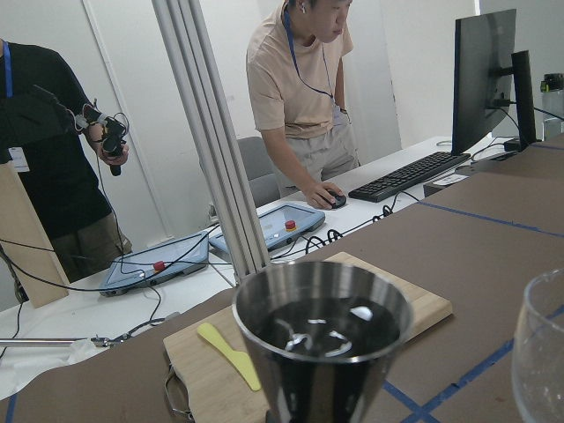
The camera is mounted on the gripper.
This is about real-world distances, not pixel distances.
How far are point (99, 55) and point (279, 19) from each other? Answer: roughly 134.4 centimeters
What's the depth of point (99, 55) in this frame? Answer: roughly 225.7 centimeters
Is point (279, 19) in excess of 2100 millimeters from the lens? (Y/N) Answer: N
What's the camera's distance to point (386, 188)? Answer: roughly 128.5 centimeters
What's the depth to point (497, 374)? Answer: roughly 41.3 centimeters
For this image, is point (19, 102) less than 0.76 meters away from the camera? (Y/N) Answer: N
